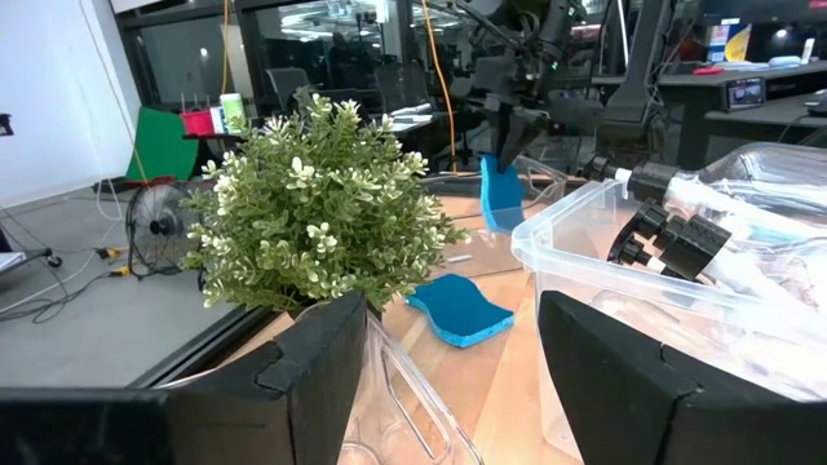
Q1. Say whether the blue sponge near (x=467, y=318) is left of the gripper.
A: Yes
B: No
A1. B

Q2. wrist view, how much up or down to line the jaws with the blue sponge near (x=467, y=318)?
A: down 158 mm
B: up 158 mm
A2. A

Q3. If the gripper moves 500 mm in the direction it points, is it still short of the blue sponge near (x=467, y=318), or not?
A: No
B: Yes
A3. A

